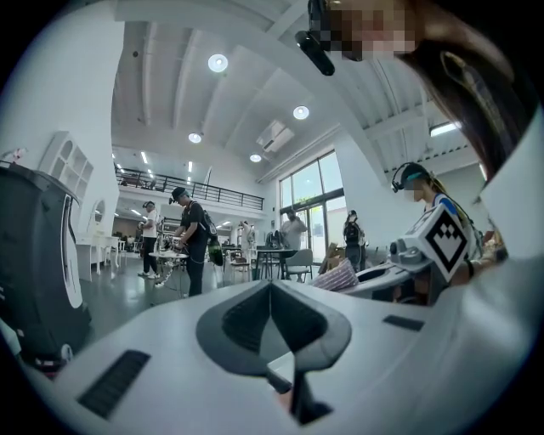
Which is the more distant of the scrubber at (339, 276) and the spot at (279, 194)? That's the spot at (279, 194).
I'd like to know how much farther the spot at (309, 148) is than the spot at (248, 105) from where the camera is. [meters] That's about 0.89 metres.
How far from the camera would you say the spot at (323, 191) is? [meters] Its depth is about 4.56 metres.
